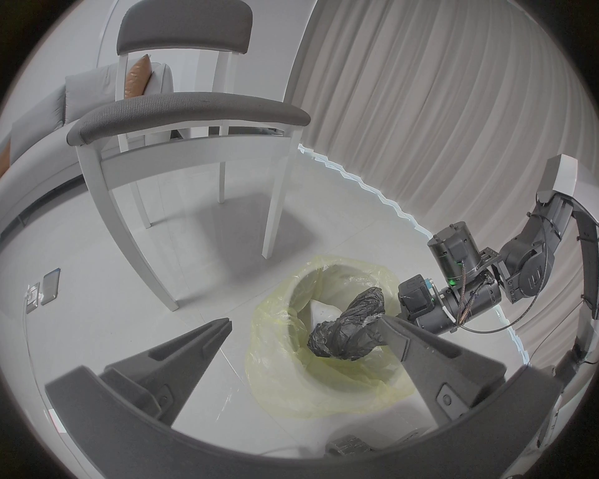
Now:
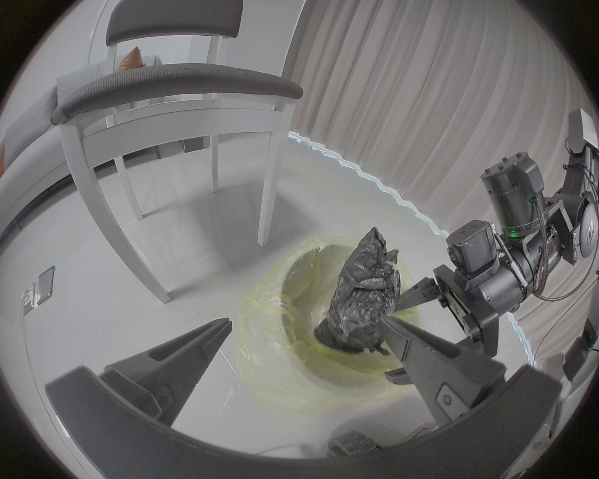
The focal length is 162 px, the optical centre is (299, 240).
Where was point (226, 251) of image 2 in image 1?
[232, 263]
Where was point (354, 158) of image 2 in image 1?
[356, 171]
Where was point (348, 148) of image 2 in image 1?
[350, 161]
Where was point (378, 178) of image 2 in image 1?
[380, 190]
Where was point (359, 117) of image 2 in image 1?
[361, 130]
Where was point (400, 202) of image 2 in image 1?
[401, 214]
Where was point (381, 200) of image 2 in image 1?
[381, 212]
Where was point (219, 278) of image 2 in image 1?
[225, 288]
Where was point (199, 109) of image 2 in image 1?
[214, 137]
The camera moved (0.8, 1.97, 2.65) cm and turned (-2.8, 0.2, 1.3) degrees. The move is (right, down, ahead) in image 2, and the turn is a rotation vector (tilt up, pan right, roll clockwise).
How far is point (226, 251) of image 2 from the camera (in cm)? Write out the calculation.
In image 1: (232, 263)
Lens distortion: small
Corrected for the turn = (232, 263) rotated by (2.8, -0.2, -1.3) degrees = (232, 257)
Disparity in x = 232 - 226 = 6 px, too small to triangulate
Estimated depth ≈ 47.9 cm
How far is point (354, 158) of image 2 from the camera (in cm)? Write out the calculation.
In image 1: (356, 171)
Lens distortion: too large to triangulate
Estimated depth ≈ 135.7 cm
